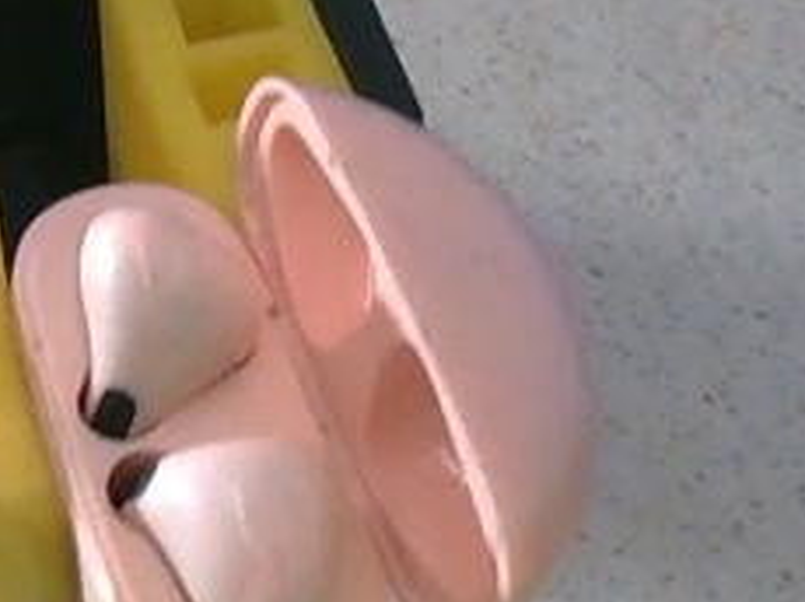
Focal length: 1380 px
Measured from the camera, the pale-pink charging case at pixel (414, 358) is 0.101 m away.
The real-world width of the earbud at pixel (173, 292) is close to 0.014 m.
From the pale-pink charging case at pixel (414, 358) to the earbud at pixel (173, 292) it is 0.019 m.
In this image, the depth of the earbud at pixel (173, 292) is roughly 0.107 m.
